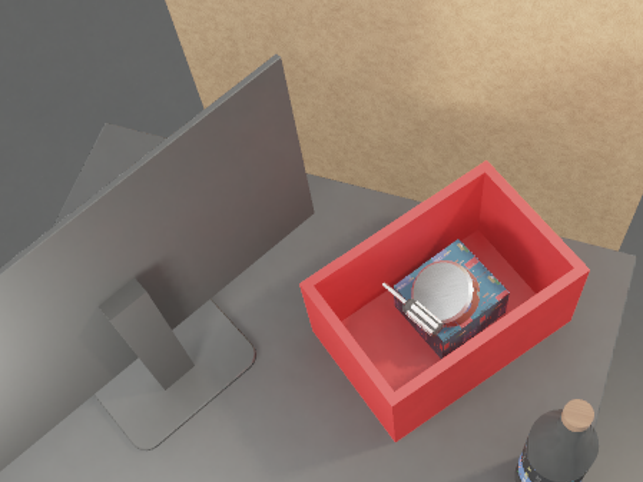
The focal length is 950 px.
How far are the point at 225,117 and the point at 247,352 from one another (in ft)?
1.433

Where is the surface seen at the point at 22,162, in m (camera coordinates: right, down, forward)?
(-0.772, -0.204, 2.414)

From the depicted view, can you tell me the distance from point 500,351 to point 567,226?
0.758 m

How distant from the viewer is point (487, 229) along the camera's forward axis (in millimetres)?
1382

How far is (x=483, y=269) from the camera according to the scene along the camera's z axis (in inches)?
51.45

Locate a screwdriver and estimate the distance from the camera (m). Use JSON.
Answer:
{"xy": [418, 313], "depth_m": 1.227}

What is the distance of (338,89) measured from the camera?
1.764m

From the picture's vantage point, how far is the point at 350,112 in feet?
5.975

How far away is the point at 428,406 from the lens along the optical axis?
1245 millimetres

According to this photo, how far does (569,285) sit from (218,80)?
3.066 feet

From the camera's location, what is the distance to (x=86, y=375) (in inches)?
47.54

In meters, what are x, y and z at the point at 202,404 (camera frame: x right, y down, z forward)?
(-0.167, 0.230, 1.327)

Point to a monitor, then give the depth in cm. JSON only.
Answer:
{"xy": [95, 279], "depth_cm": 106.9}

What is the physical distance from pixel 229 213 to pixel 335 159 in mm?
846

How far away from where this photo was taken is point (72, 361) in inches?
45.57

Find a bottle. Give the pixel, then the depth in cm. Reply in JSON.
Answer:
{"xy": [557, 454], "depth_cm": 104.9}

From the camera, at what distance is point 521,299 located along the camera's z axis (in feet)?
4.464
